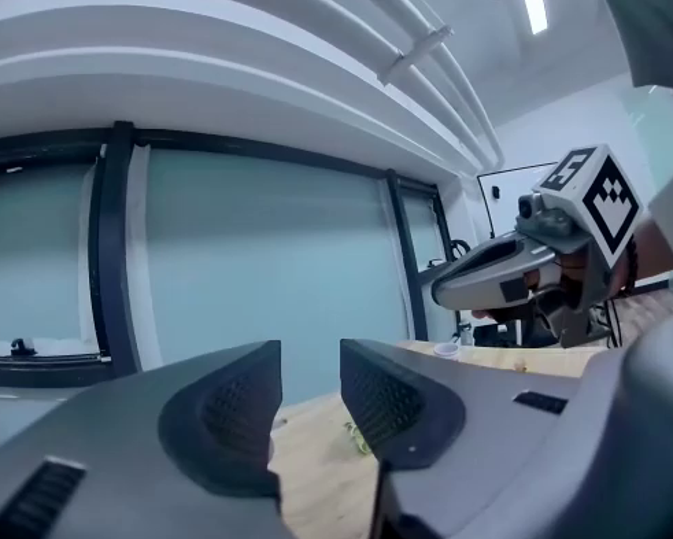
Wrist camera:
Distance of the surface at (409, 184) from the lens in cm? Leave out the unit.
161.3
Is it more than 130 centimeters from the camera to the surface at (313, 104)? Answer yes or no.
no
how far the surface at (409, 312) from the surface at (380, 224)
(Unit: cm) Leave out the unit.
66.6
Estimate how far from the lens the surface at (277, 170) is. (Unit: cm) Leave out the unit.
93.2
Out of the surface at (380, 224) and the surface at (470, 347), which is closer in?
surface at (470, 347)
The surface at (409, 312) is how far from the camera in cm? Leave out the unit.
148.4
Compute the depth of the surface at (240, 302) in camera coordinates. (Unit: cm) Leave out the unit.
79.3
